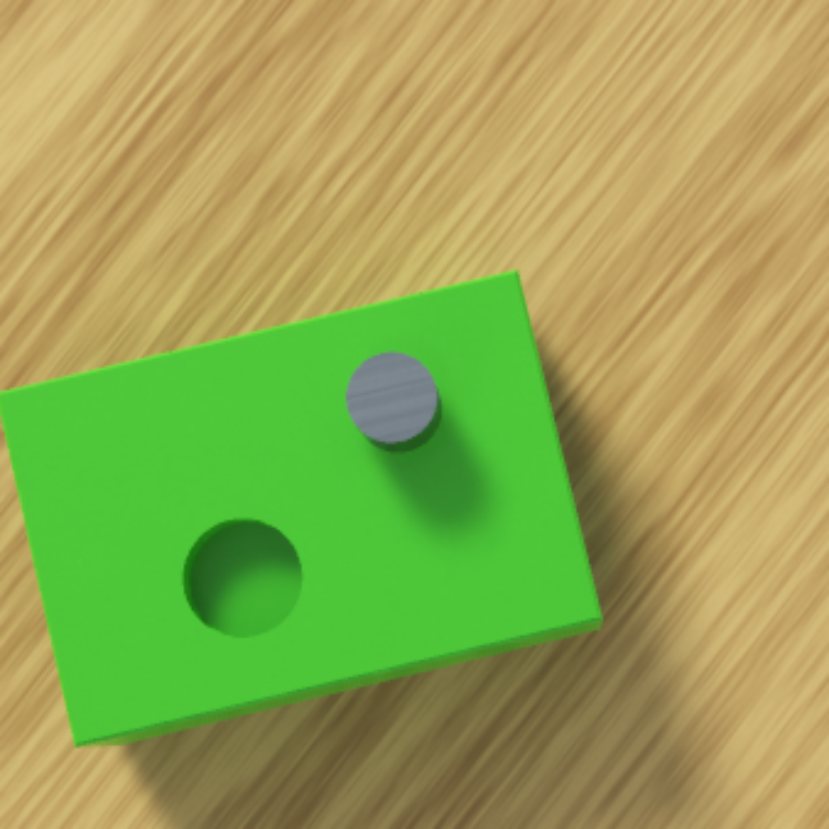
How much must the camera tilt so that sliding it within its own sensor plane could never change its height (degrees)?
9°
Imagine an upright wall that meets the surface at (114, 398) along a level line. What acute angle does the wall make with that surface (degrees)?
90°
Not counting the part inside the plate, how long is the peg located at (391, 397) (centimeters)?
1 centimeter
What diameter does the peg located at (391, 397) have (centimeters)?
1 centimeter
